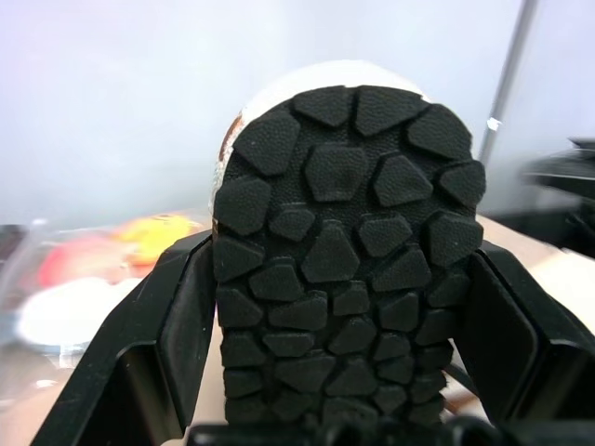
Checking: how far is pixel <41, 246> from my camera right now?
Answer: 418 millimetres
Compute the depth of pixel <89, 262> in camera coordinates.
Answer: 409 millimetres
Distance from pixel <142, 326> to pixel <271, 205>?
Answer: 34 millimetres
How far is it from pixel <89, 262> over to pixel <115, 370>?
Answer: 407 millimetres
Please tell me the depth of pixel <142, 326> as seen from the camera.
Answer: 63 millimetres
At what distance from the camera does pixel <310, 96> appear?
Answer: 71 millimetres
Guess how far pixel <268, 197> is from the lens.
Answer: 76 millimetres
depth of pixel <271, 205>
Answer: 78 millimetres
